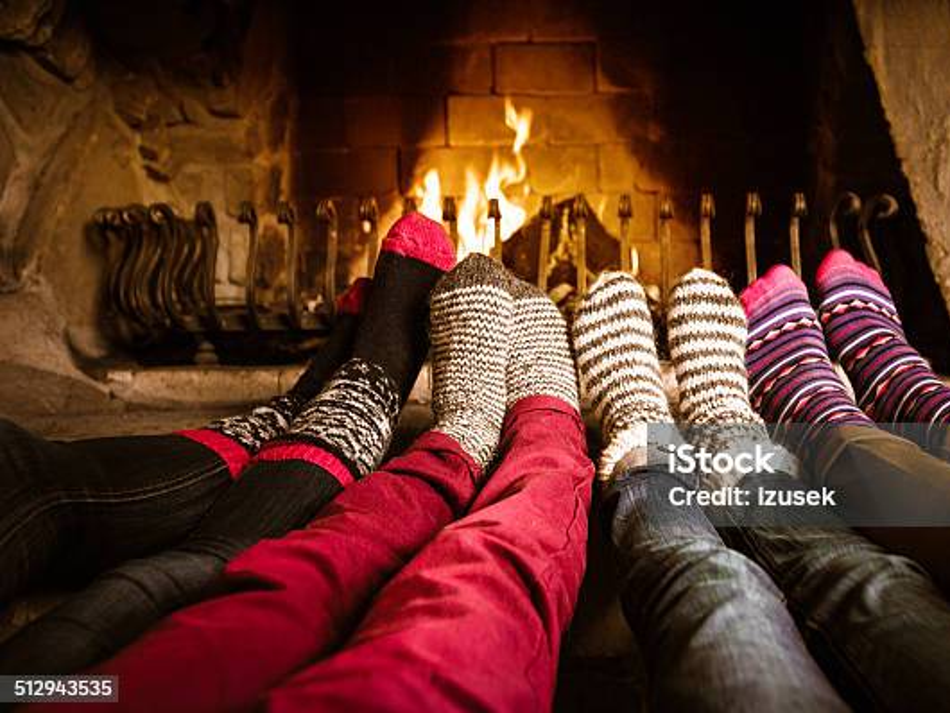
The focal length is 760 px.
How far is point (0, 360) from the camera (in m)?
1.09
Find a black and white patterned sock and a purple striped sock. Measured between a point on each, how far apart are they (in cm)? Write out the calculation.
Black and white patterned sock: at (375, 357), depth ~ 92.4 cm
Purple striped sock: at (879, 348), depth ~ 99.9 cm
Difference in the image plane ~ 64.7 cm
Depth difference = 99.9 - 92.4 = 7.5 cm
Distance = sqrt(difference in the image plane**2 + depth difference**2) = sqrt(64.7**2 + 7.5**2) = 65.1 cm
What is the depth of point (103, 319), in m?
1.25
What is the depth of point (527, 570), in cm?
50.3
